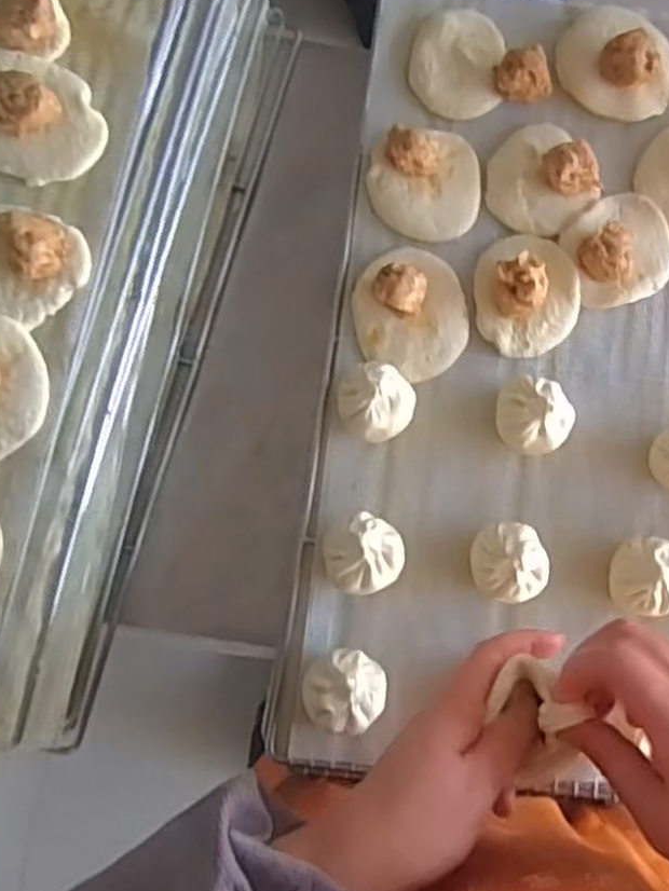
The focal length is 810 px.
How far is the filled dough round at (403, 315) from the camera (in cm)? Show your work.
Opposite edges: (411, 247), (412, 384)
Physical size: about 9.9 cm
Apparent size = sqrt((412 - 411)^2 + (384 - 247)^2) = 137 px
Depth = focal length * physical size / apparent size = 810 * 9.9 / 137 = 58.5 cm
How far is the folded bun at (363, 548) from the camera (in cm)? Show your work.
Opposite edges: (363, 511), (363, 596)
Physical size: about 5.8 cm
Apparent size = 596 - 511 = 85 px
Depth = focal length * physical size / apparent size = 810 * 5.8 / 85 = 55.3 cm
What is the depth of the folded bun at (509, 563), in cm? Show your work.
Opposite edges: (509, 521), (509, 605)
Physical size: about 5.8 cm
Apparent size = 605 - 521 = 84 px
Depth = focal length * physical size / apparent size = 810 * 5.8 / 84 = 55.9 cm
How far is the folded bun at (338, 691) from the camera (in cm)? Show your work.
Opposite edges: (344, 647), (344, 735)
Physical size: about 5.8 cm
Apparent size = 735 - 647 = 88 px
Depth = focal length * physical size / apparent size = 810 * 5.8 / 88 = 53.4 cm
